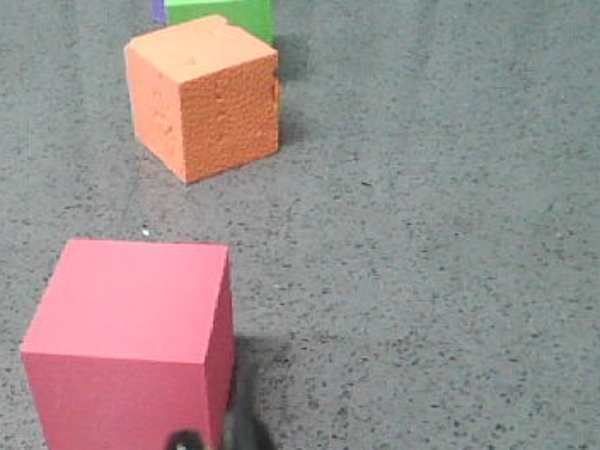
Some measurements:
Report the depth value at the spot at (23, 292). 0.376 metres.
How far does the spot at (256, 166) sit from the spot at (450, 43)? 0.192 metres.
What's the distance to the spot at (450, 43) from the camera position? 0.579 metres.
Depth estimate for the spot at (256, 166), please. 0.460 metres.
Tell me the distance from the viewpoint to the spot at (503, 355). 0.349 metres.
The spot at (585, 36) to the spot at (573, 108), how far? 0.099 metres.
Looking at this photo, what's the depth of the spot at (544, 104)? 0.511 metres.
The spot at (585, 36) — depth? 0.584 metres.
